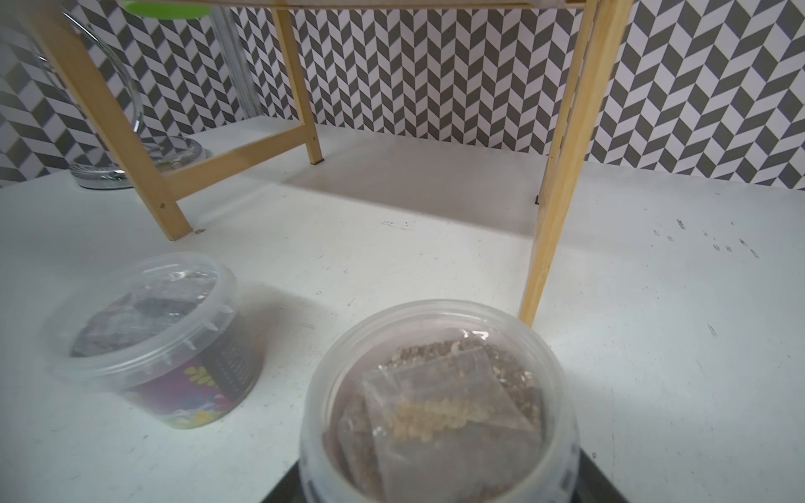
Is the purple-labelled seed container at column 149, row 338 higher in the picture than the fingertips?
Yes.

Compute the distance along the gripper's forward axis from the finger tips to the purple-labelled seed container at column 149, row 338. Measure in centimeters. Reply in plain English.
Along the tool axis, the purple-labelled seed container at column 149, row 338 sits beyond the tool tip by 3.1 cm.

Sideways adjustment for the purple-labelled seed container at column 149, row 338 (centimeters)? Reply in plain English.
For the fingers to line up with the purple-labelled seed container at column 149, row 338, the hand should shift 12.0 cm left.

